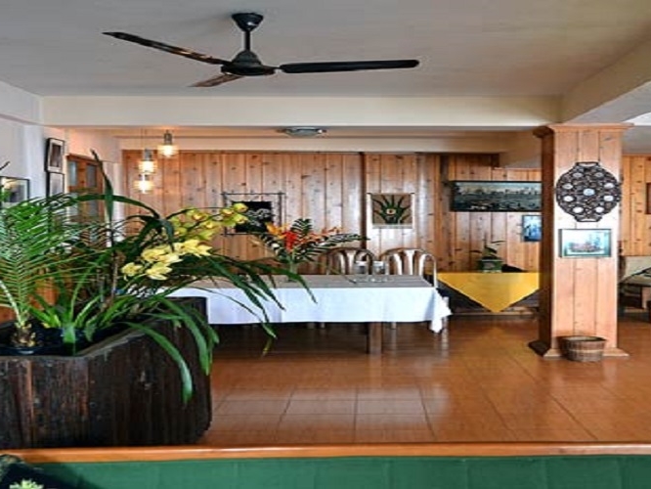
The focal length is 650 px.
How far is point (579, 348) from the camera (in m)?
5.31
